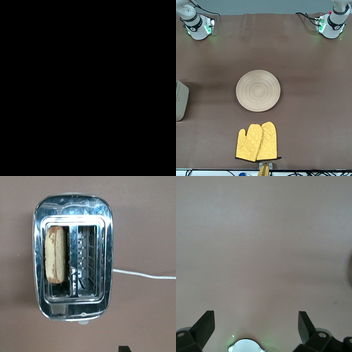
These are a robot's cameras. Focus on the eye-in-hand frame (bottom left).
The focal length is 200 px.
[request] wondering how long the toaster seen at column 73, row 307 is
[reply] ~0.243 m
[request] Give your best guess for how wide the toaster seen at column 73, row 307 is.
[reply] ~0.154 m
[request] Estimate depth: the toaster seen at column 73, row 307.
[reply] ~0.400 m
